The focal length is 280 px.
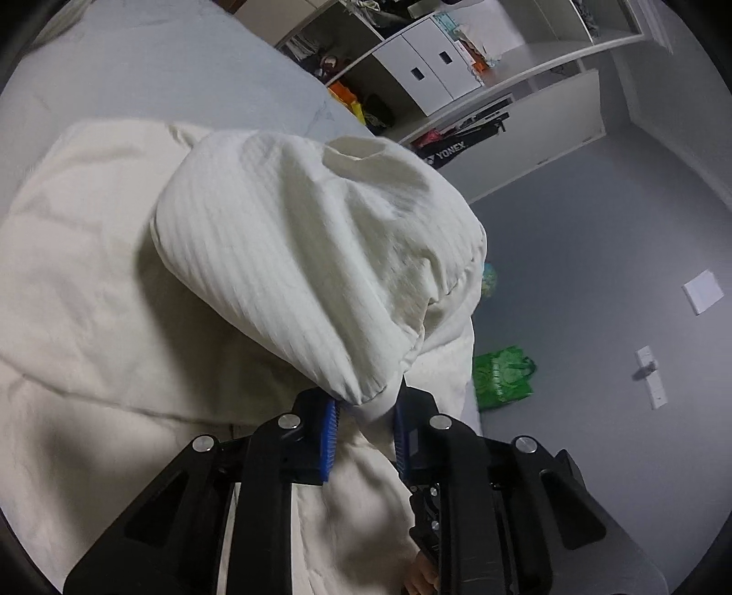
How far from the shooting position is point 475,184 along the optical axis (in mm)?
1959

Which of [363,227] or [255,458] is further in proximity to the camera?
[363,227]

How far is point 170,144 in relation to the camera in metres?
0.188

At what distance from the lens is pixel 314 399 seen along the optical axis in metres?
0.094

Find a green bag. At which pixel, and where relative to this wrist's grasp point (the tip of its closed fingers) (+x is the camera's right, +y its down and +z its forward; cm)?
(501, 378), offset (69.6, 35.2, 116.2)

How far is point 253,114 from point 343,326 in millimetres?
471

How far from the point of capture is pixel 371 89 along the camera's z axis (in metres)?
1.395

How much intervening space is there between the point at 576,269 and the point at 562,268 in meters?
0.092

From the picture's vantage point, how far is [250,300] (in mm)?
104

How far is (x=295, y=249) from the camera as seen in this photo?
116mm

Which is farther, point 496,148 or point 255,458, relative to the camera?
point 496,148

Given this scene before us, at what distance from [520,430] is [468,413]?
3.215 feet

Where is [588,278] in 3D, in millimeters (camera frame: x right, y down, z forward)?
(1312, -141, 1280)

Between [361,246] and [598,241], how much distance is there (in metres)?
1.912

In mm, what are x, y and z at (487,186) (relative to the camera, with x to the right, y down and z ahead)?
(979, -936, 1989)

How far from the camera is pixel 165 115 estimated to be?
8.88 inches

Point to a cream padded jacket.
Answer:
(83, 284)

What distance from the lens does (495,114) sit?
1.373 metres

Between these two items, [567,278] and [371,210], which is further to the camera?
[567,278]
